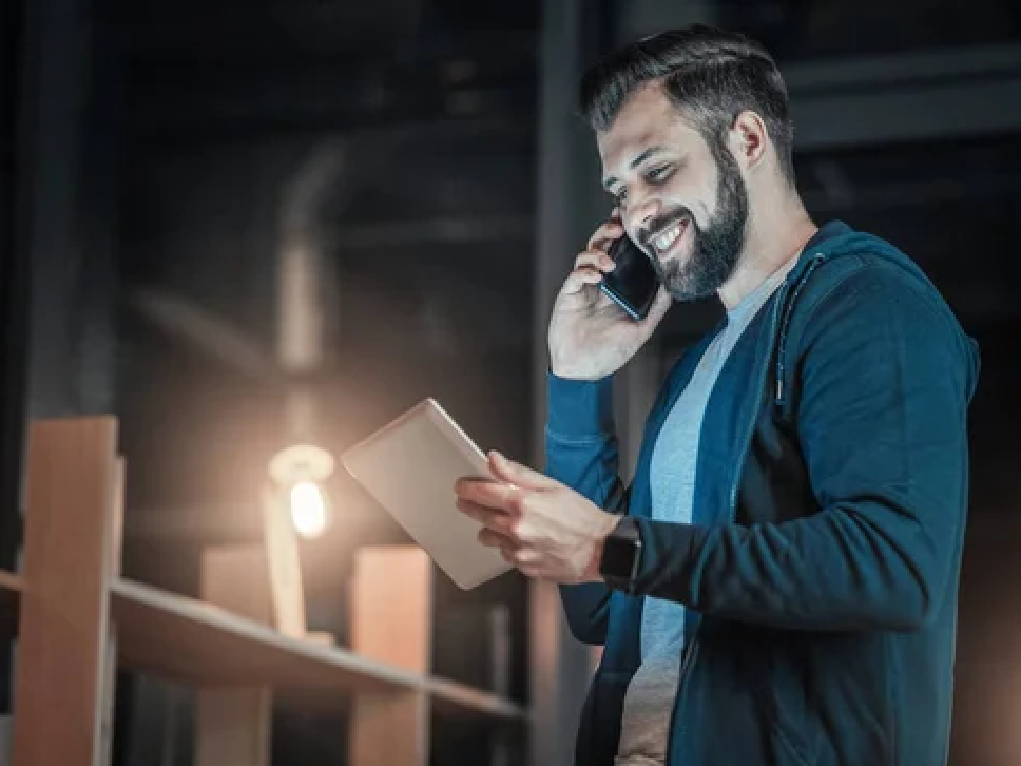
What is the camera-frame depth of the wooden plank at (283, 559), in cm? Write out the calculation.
Edges: (273, 483), (293, 637)
Physical size across the line of sight ≈ 26.1 cm
Size in pixels = sqrt((293 - 273)^2 + (637 - 483)^2) = 155 px
Focal length ≈ 2160 px
Depth = focal length * physical size / size in pixels = 2160 * 26.1 / 155 = 363.7 cm
